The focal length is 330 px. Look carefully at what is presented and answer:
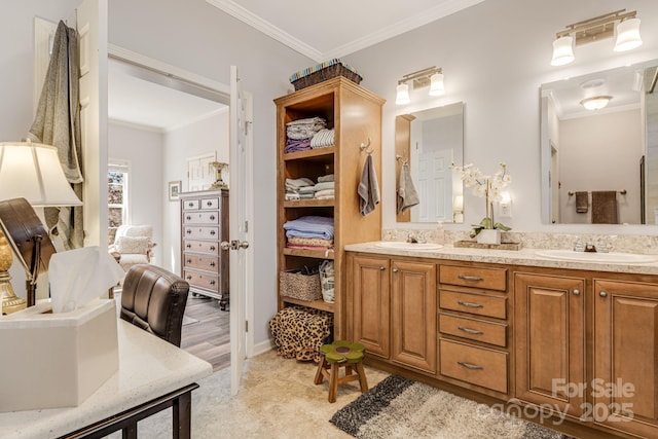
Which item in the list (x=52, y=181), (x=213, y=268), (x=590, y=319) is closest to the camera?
(x=52, y=181)

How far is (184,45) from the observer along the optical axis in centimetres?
230

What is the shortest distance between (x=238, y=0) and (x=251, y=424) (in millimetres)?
2885

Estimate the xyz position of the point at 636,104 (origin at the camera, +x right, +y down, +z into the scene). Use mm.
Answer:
(1817, -680, 1951)

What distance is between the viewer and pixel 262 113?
2846mm

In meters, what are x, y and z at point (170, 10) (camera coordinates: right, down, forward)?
(-1.06, -1.40, 2.21)

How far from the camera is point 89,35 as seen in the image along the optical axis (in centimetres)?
139

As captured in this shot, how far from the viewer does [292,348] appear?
2648 mm

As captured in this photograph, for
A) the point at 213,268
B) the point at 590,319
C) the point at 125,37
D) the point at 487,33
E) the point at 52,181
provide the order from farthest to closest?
the point at 213,268 → the point at 487,33 → the point at 125,37 → the point at 590,319 → the point at 52,181

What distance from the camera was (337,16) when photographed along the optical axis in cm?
271

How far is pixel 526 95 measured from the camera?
2271 mm

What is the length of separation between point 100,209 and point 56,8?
1.30 m

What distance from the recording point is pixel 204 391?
2.18 meters

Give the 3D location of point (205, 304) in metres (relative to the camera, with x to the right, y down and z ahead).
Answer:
(-1.67, 1.15, 4.45)

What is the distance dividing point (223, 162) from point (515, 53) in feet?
13.1

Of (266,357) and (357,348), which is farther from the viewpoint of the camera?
(266,357)

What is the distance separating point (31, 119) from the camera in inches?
67.2

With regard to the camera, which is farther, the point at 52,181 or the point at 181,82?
the point at 181,82

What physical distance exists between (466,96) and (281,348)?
8.14 ft

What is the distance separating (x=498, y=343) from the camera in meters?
1.88

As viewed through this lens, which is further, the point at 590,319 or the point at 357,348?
the point at 357,348

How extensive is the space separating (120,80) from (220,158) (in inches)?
63.5

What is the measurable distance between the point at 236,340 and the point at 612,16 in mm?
3016
